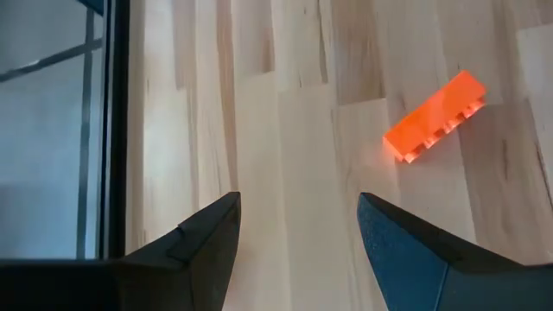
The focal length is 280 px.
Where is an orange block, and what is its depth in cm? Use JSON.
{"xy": [455, 103], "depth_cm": 17.0}
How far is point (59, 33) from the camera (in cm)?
185.7
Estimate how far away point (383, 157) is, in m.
0.208
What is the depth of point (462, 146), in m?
0.190
